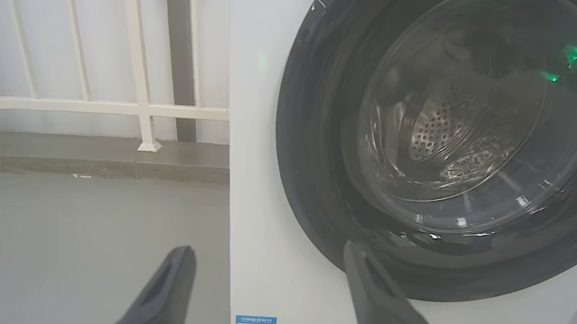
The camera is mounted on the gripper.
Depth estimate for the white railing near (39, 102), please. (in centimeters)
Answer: Maybe 125 centimeters.
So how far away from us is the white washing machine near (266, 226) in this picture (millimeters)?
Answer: Close to 467 millimeters.
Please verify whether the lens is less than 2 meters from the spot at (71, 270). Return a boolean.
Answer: true
